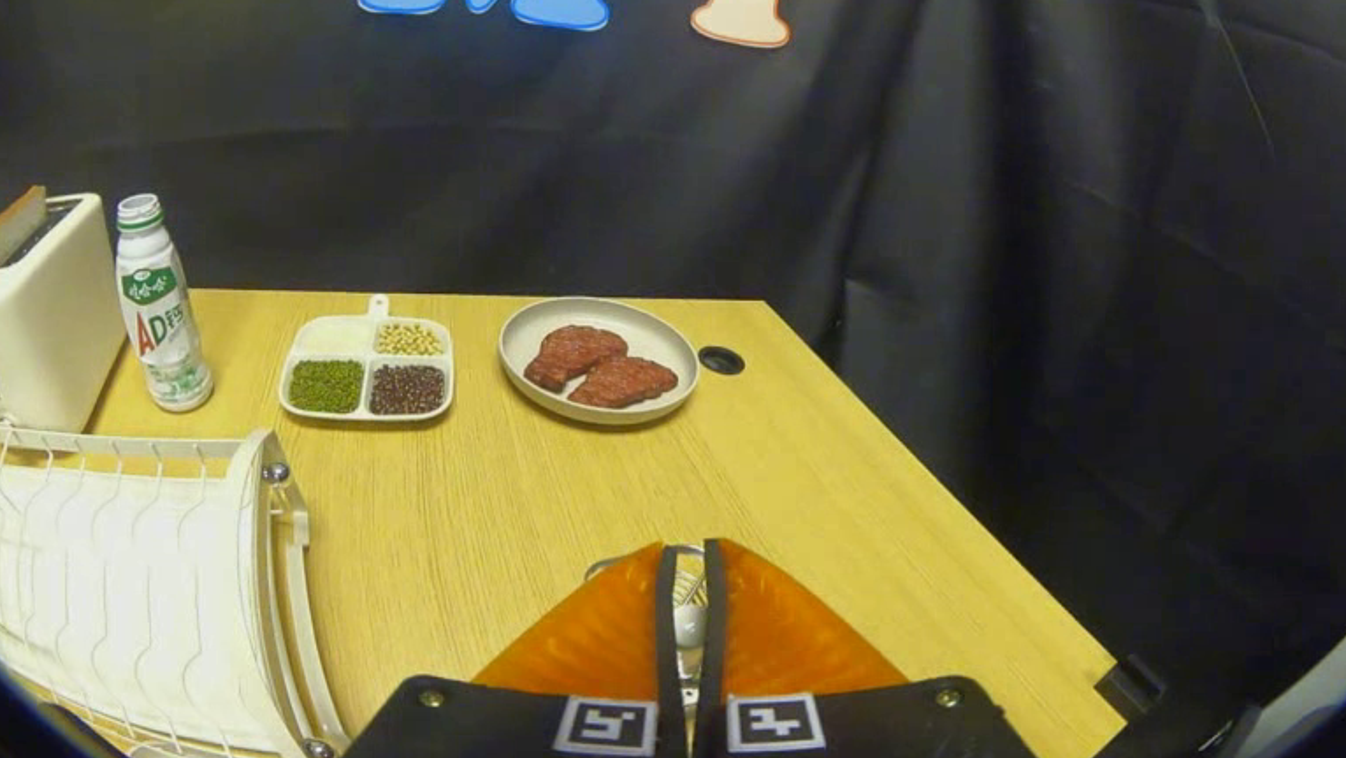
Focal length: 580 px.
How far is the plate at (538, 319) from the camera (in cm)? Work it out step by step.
True span ≈ 19.9 cm
Opposite edges: (500, 333), (693, 388)
Apparent span = √((693 − 500)² + (388 − 333)²) = 201 px
Distance from the camera = focal length × true span / apparent span = 580 × 19.9 / 201 = 57.4 cm
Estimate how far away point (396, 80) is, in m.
0.589
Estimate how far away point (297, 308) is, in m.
0.497
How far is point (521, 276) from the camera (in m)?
0.820
